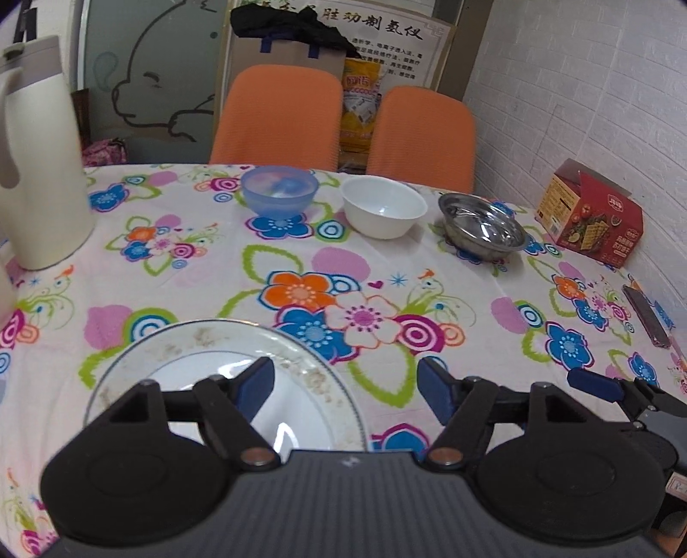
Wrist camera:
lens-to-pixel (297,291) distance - 30 centimetres
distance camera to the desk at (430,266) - 38 centimetres
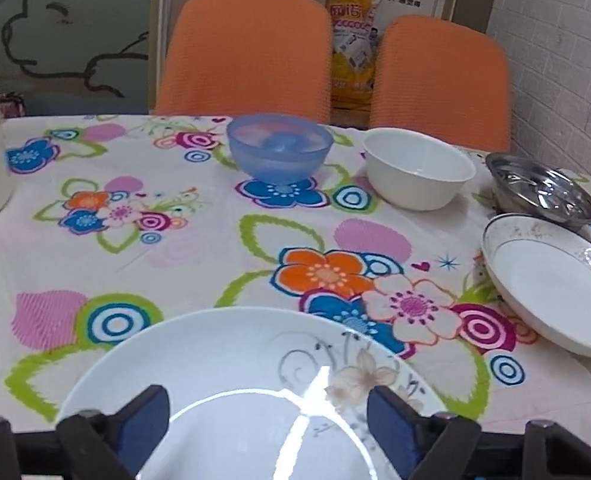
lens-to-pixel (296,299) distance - 29 centimetres
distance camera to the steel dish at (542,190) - 45 centimetres
